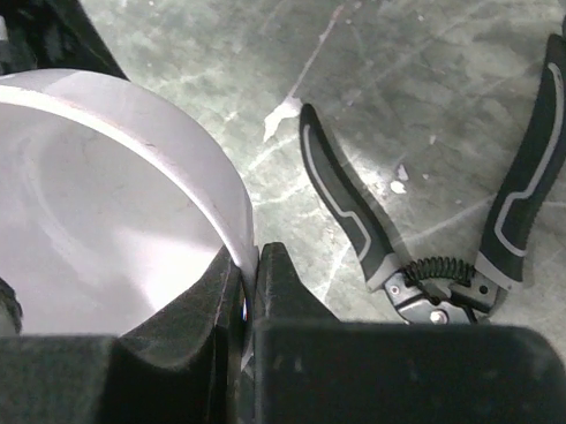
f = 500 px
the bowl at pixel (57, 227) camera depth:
16.6 centimetres.
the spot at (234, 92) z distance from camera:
31.2 centimetres.
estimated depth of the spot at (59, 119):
14.1 centimetres.
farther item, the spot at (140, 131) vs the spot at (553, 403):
The spot at (140, 131).
